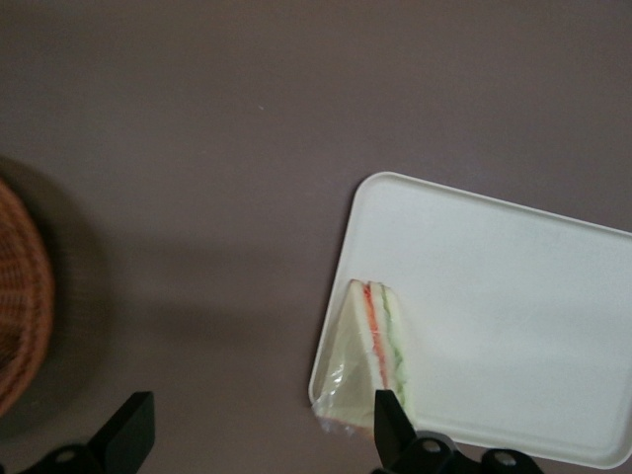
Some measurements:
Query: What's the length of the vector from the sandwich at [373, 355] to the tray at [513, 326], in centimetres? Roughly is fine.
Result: 18 centimetres
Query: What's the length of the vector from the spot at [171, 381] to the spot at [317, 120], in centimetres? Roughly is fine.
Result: 30 centimetres
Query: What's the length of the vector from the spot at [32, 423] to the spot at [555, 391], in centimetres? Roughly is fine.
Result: 55 centimetres
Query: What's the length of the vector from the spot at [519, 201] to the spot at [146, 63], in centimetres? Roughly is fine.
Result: 40 centimetres
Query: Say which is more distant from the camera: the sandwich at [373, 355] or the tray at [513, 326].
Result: the tray
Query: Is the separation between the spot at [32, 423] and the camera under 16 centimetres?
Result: no
